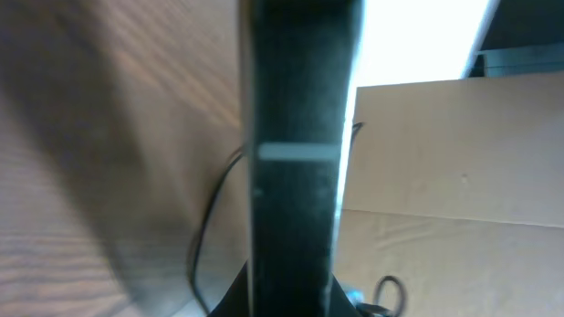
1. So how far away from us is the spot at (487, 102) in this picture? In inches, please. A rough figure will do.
roughly 32 inches
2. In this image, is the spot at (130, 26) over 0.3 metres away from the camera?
no
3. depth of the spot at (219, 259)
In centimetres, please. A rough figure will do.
roughly 37 centimetres
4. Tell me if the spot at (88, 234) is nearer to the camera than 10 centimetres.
no
